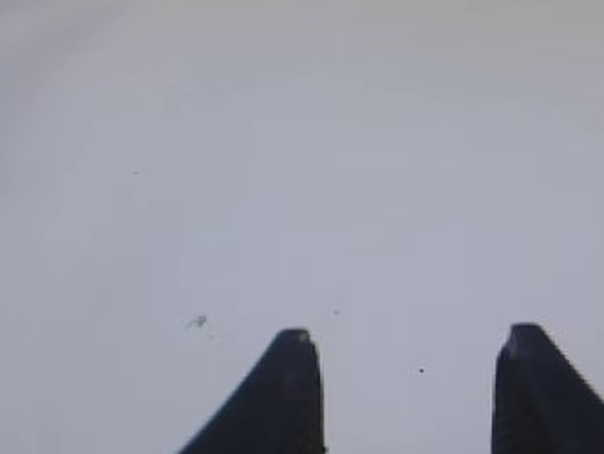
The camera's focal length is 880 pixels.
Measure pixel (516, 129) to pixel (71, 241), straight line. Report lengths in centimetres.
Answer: approximately 21.3 cm
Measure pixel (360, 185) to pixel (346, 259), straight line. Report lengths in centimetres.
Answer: approximately 4.1 cm
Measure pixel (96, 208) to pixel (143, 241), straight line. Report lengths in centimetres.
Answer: approximately 3.0 cm
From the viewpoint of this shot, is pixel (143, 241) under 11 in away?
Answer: no
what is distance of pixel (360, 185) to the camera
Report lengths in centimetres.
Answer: approximately 41.4 cm
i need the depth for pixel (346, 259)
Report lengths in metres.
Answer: approximately 0.391 m
